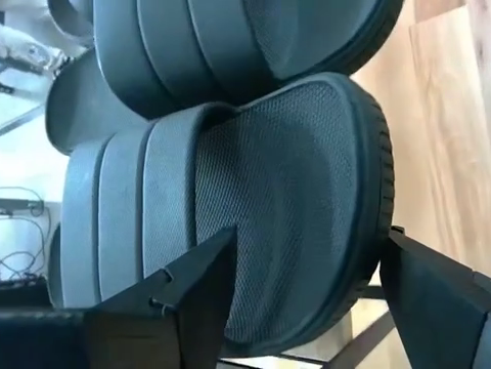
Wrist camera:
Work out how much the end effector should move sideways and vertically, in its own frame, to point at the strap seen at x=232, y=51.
Go 3.0 centimetres to the left and 6.1 centimetres up.
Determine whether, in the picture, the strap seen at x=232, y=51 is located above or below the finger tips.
In the picture, the strap seen at x=232, y=51 is above the finger tips.
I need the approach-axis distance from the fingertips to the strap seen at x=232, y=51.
4.2 centimetres more.
